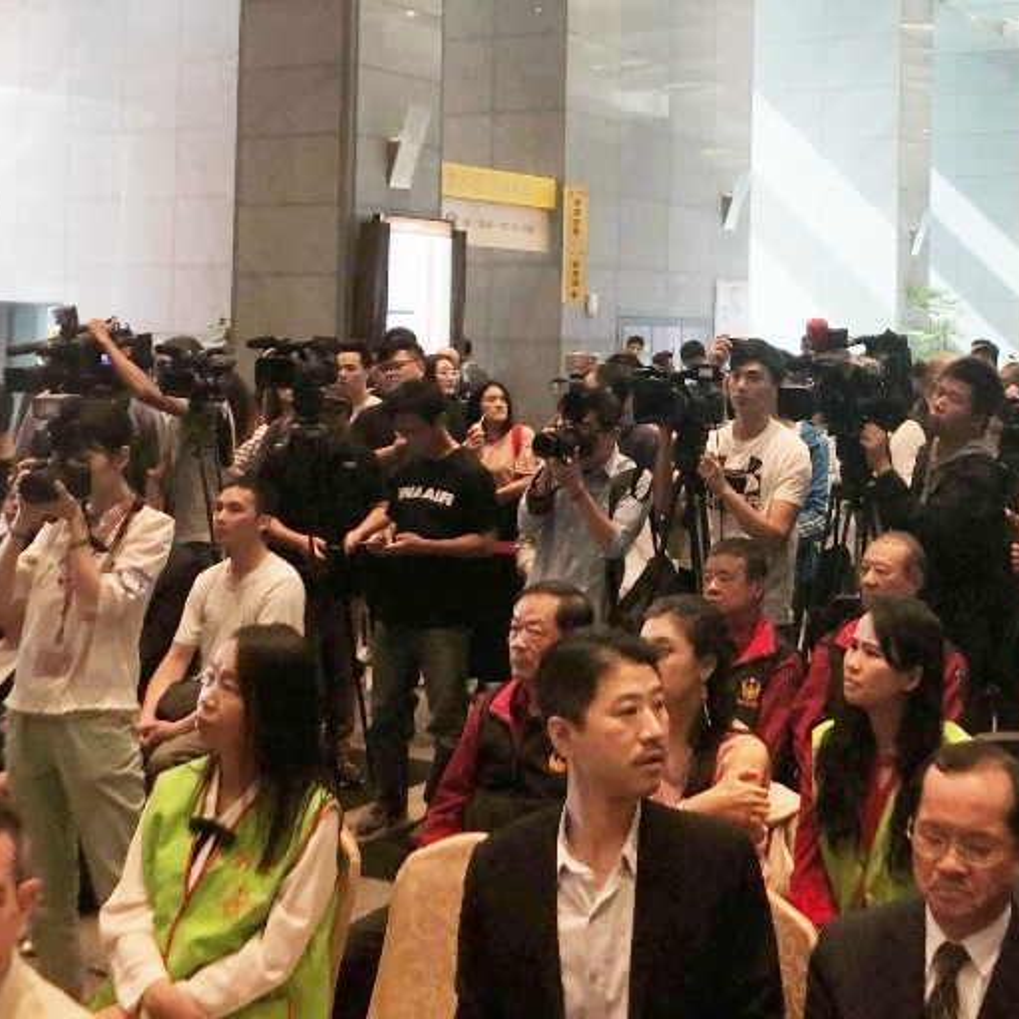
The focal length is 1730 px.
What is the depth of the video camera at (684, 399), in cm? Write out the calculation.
Edges: (631, 396), (725, 396)
Actual size: about 28.6 cm
Size in the image = 725 - 631 = 94 px
Depth = focal length * actual size / size in the image = 1730 * 28.6 / 94 = 526.4 cm
